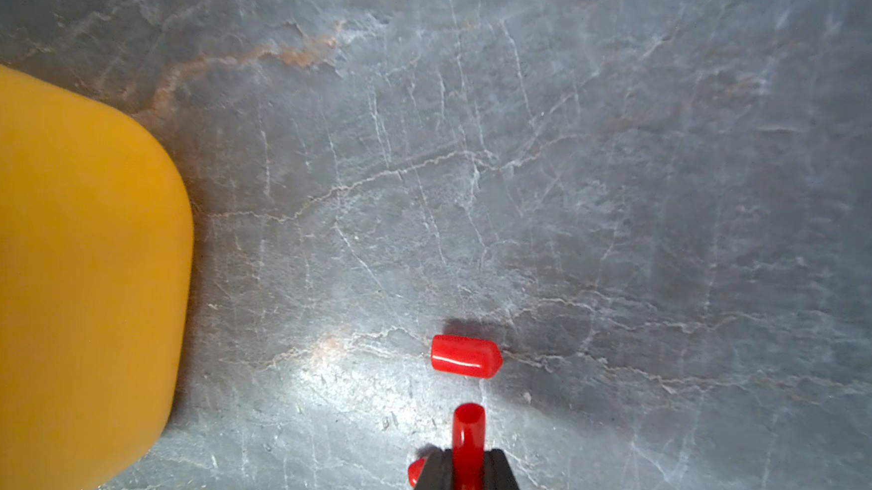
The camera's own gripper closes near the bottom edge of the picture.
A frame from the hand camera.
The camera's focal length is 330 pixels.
Query: What is the projected distance from the fingertips to the smooth yellow storage box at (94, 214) along the approach direction?
A. 0.012 m B. 0.019 m C. 0.029 m
Result: C.
Query: Tool frame: the smooth yellow storage box's up/down offset from the tool axis?
A. 0.063 m up B. 0.063 m down
Result: A.
Query: Is the smooth yellow storage box on the left or right of the gripper as seen in the photo?
A. right B. left
Result: B.
